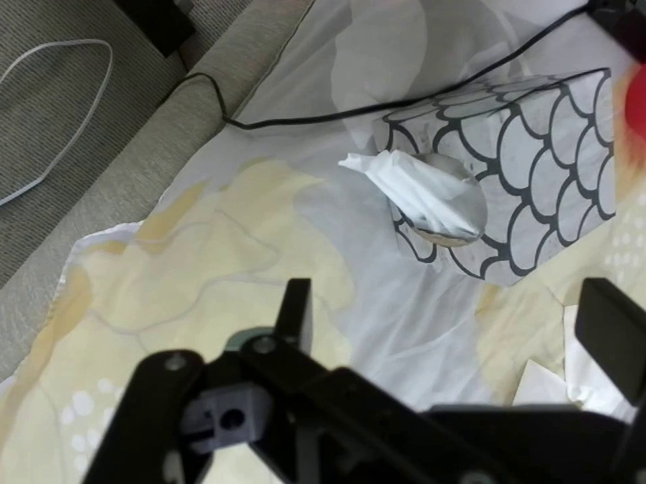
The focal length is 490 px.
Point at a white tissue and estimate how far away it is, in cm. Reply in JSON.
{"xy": [424, 189], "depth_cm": 30.8}
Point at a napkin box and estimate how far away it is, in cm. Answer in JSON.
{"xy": [541, 160], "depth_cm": 31.2}
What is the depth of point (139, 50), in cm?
86.8
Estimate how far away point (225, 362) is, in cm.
11.6
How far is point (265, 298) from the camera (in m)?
0.37
